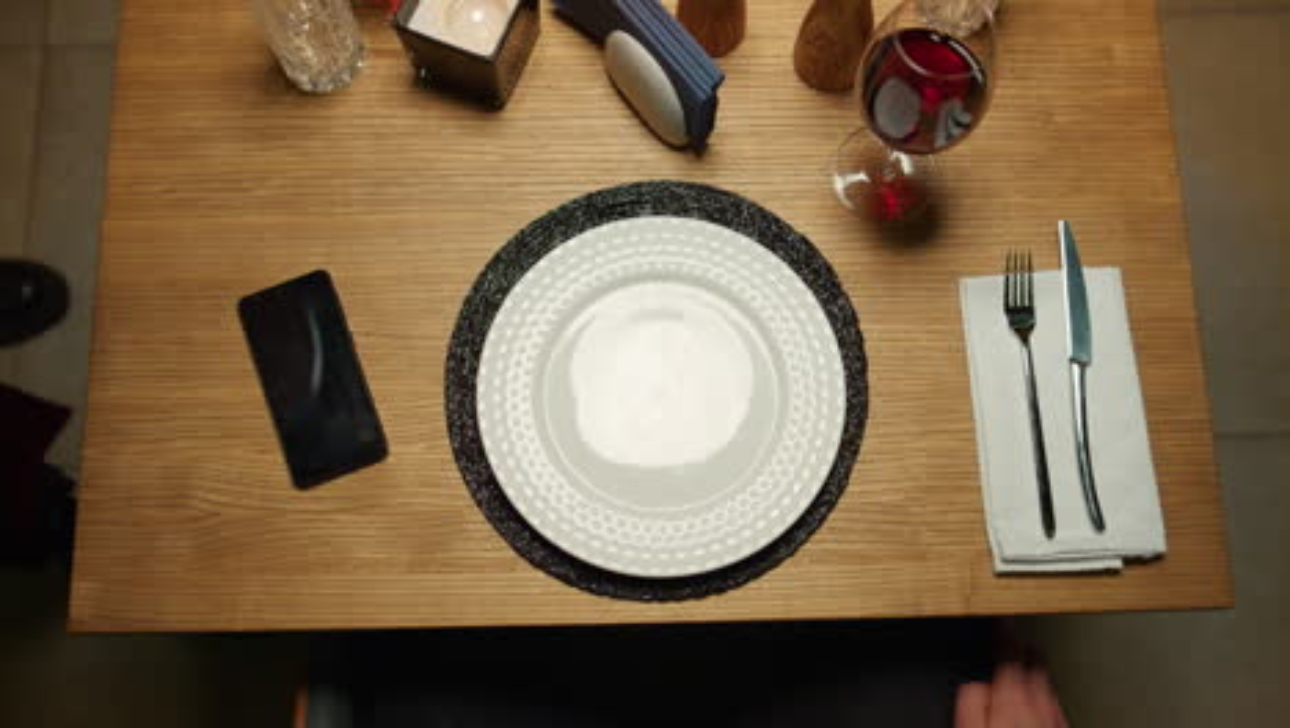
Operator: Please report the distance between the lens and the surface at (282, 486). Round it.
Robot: 100 cm.
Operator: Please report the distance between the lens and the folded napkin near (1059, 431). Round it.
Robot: 100 cm.
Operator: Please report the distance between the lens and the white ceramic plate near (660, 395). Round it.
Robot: 101 cm.
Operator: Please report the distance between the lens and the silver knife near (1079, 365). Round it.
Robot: 100 cm.
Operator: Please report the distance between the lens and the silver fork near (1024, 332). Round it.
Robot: 101 cm.
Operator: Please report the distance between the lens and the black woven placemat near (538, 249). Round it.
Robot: 103 cm.
